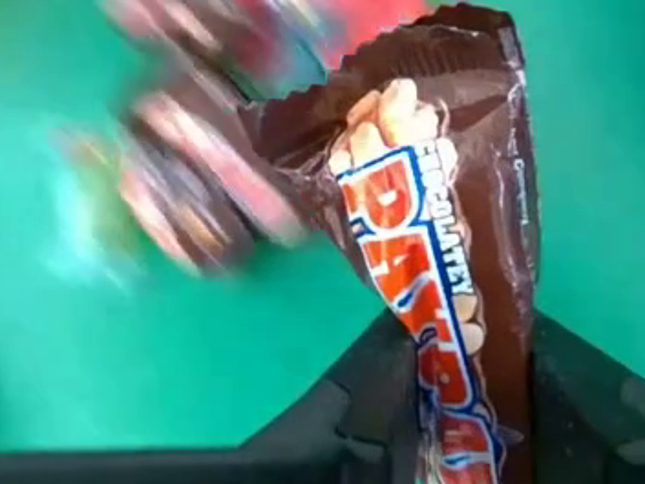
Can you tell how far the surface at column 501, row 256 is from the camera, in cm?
7.6 cm

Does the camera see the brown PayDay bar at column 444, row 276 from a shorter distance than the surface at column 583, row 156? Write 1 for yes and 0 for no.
1

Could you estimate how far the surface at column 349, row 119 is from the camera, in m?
0.088 m

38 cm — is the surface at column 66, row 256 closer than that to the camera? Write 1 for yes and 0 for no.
1

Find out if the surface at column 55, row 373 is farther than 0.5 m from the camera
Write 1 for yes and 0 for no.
0

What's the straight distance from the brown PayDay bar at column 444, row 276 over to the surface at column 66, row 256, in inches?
9.9 in

